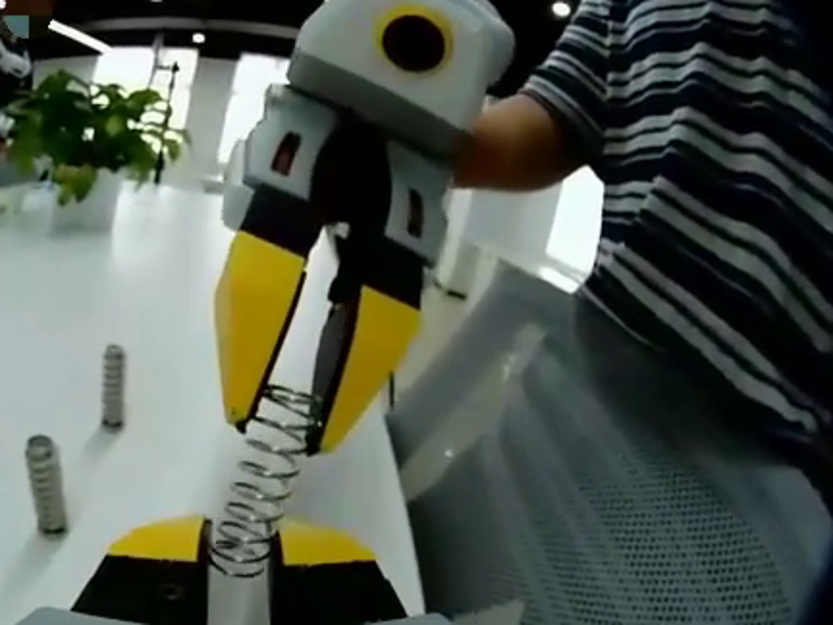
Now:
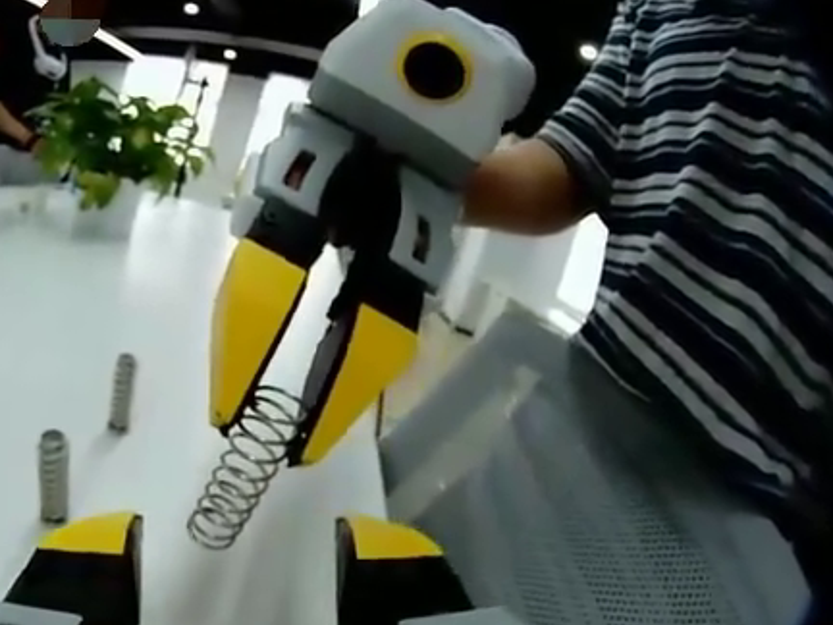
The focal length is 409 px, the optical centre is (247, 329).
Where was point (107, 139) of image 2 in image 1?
[79, 131]
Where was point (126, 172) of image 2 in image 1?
[102, 162]
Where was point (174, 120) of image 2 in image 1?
[147, 105]
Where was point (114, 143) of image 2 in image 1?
[87, 134]
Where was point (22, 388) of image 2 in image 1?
[10, 393]
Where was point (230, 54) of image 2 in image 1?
[199, 38]
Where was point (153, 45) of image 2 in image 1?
[120, 36]
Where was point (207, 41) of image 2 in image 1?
[174, 27]
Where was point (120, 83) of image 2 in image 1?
[90, 76]
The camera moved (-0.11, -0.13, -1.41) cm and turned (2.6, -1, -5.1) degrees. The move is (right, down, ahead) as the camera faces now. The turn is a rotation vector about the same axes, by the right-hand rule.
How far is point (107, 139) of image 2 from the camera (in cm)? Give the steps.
In image 1: (79, 131)
Lens distortion: too large to triangulate
Depth by eye ≈ 69.5 cm
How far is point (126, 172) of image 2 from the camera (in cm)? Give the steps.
In image 1: (102, 162)
Lens distortion: too large to triangulate
Depth by eye ≈ 72.2 cm
